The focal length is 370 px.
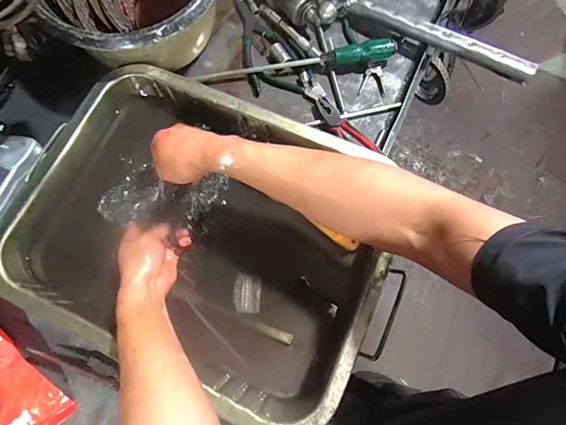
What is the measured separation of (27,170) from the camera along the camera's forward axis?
1.794ft

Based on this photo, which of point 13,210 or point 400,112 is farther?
point 400,112

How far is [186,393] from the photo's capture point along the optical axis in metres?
0.360

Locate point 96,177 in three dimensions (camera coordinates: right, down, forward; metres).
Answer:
(-0.296, -0.055, 0.589)

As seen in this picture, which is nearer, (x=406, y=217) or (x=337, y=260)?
(x=406, y=217)

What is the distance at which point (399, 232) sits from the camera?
1.201 feet

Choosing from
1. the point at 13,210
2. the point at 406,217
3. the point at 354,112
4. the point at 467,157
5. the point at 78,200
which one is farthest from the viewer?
the point at 467,157

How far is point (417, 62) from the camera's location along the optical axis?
2.160ft

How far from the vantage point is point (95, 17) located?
57.9 centimetres

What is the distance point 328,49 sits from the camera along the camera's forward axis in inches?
26.54

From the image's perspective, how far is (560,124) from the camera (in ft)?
4.878

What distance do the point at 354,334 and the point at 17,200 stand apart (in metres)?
0.495

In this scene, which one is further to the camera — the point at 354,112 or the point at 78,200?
the point at 354,112

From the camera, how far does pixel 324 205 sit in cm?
39.2

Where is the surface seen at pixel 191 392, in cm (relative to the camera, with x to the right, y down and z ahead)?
(-8.9, 17.8, 36.4)

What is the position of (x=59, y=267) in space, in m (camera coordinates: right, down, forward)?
(-0.333, 0.083, 0.555)

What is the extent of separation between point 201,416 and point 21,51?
48.6cm

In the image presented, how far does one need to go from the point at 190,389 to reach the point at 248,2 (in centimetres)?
66.6

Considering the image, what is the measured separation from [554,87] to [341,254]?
1.513 metres

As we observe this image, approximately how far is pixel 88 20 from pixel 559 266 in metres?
0.680

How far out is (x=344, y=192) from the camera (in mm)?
379

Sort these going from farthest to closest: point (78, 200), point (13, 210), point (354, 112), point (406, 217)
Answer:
1. point (354, 112)
2. point (78, 200)
3. point (13, 210)
4. point (406, 217)

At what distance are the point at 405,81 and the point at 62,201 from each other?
0.598m
